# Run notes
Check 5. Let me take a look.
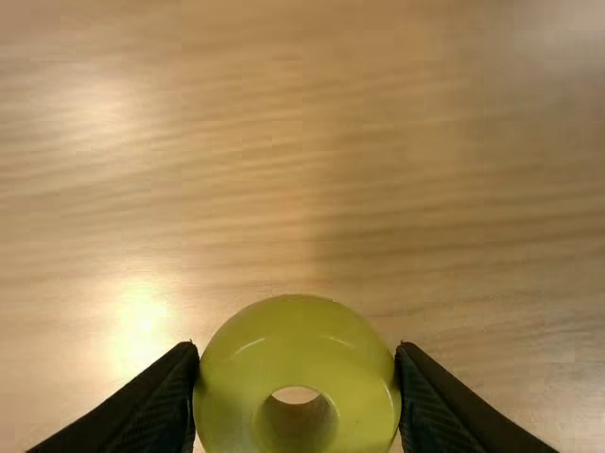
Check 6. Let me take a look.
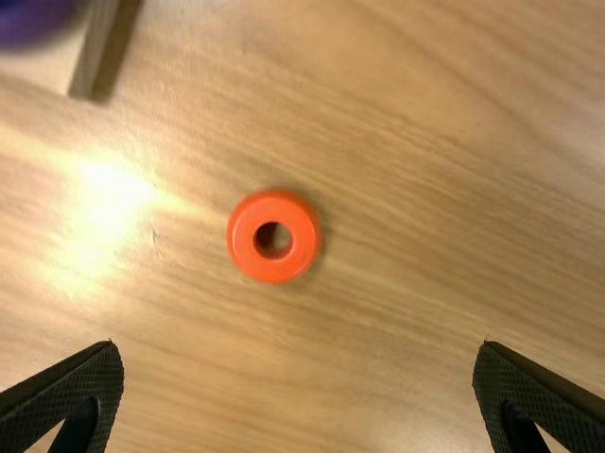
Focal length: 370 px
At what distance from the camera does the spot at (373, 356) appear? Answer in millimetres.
193
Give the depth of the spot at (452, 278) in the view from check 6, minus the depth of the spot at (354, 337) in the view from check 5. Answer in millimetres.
102
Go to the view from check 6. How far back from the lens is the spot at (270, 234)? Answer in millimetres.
176
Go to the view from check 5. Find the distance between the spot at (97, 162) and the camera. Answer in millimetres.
160
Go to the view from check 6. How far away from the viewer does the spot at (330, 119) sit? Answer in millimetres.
175
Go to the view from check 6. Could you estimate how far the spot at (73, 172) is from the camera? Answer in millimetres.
175
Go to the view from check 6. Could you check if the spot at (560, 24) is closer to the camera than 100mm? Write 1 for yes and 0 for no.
0
